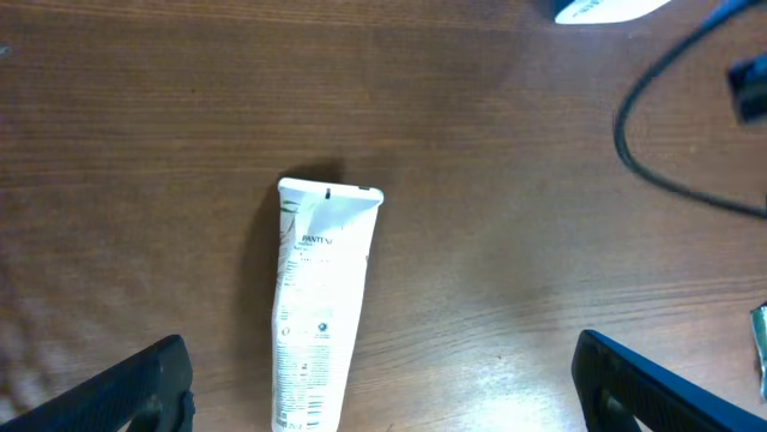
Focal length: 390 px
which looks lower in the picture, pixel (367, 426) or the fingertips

Pixel (367, 426).

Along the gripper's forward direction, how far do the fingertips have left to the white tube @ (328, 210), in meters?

About 0.173 meters.

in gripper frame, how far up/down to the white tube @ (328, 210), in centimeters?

4.2 centimeters down.

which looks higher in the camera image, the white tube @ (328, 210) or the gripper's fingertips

The white tube @ (328, 210).

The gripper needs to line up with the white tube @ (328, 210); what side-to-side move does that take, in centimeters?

3.7 centimeters left.

